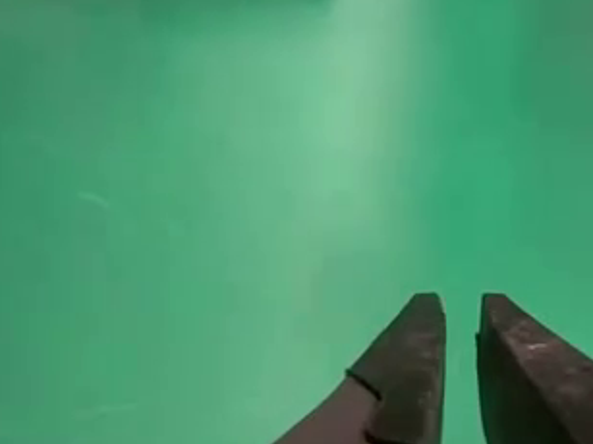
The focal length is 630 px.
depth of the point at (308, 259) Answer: 32.5 cm
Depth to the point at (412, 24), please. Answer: 42.1 cm
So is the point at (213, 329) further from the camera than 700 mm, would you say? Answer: Nope
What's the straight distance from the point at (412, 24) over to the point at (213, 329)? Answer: 24.6 cm
